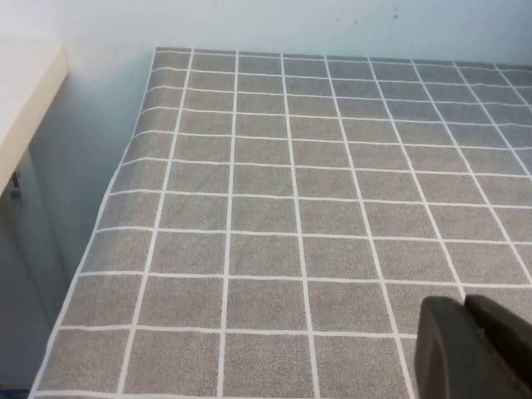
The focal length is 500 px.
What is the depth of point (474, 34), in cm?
57.8
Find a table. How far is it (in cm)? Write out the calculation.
Pixel: (291, 191)
Edges: (96, 222), (526, 222)
Apparent span = 526 - 96 = 430 px
Real span ≈ 31.7 cm
Depth = focal length * real span / apparent span = 500 * 31.7 / 430 = 36.9 cm
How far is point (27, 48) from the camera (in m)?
0.55
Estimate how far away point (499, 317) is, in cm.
9.8
